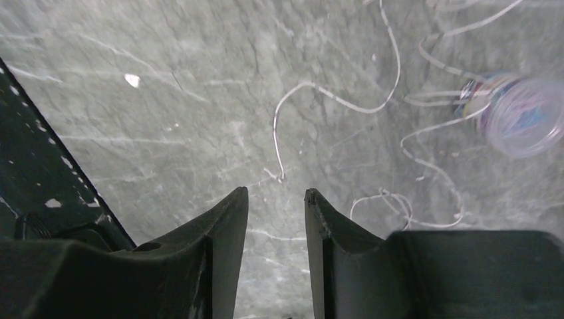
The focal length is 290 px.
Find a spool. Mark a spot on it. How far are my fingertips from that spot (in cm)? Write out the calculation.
Where the fingertips would meet: at (276, 194), depth ≈ 14.9 cm
Spool: at (519, 122), depth ≈ 22.3 cm
Ahead = object depth - fingertip depth = 22.3 - 14.9 = 7.4 cm
Right of the fingertips ≈ 18.8 cm
Down from the fingertips ≈ -4.7 cm
Distance = √(ahead² + right² + down²) = √(7.4² + 18.8² + (-4.7)²) = 20.7 cm
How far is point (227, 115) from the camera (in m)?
0.230
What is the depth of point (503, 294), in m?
0.029
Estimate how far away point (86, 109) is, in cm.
21.3
